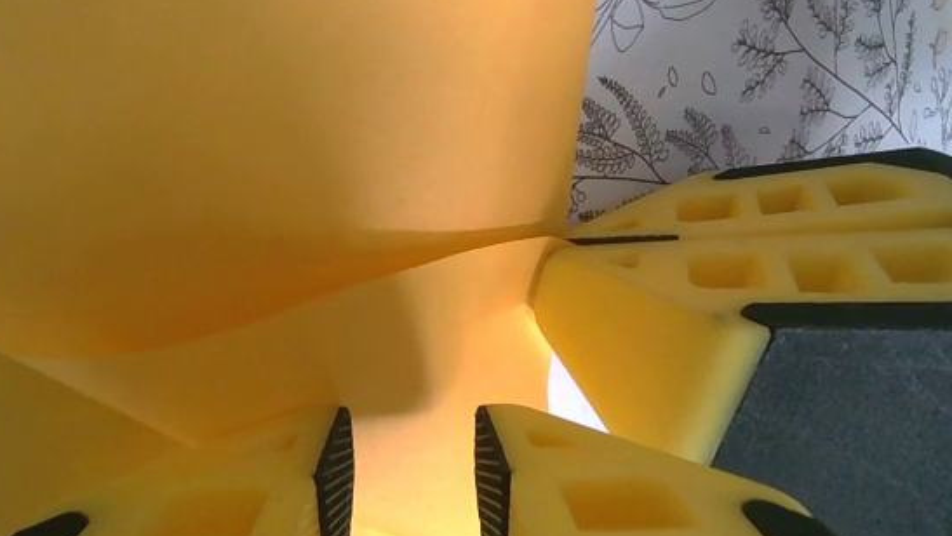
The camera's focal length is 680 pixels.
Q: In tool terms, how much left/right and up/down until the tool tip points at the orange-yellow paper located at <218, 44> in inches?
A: left 1, up 2
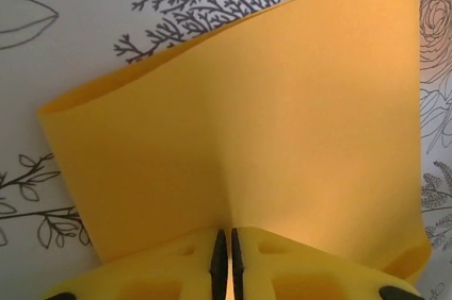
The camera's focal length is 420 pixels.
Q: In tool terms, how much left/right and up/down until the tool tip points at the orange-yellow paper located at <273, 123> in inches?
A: right 0, up 1
